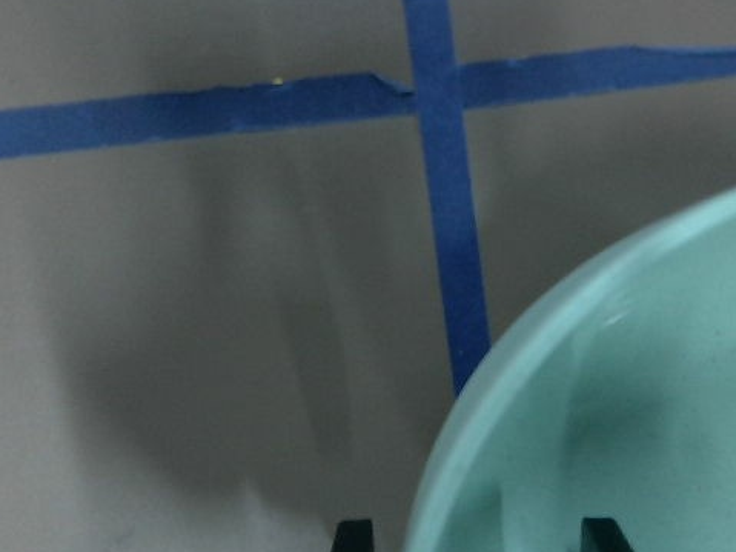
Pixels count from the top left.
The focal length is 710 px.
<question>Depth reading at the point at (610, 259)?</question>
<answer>About 15.3 centimetres</answer>
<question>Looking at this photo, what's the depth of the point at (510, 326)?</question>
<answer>About 16.3 centimetres</answer>
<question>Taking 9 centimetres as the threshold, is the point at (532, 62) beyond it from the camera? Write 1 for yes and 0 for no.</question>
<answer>1</answer>
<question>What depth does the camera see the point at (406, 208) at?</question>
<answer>About 16.1 centimetres</answer>
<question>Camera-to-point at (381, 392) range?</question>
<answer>About 16.4 centimetres</answer>
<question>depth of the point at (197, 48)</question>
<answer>About 15.5 centimetres</answer>
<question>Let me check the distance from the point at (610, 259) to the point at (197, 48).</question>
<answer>About 9.9 centimetres</answer>
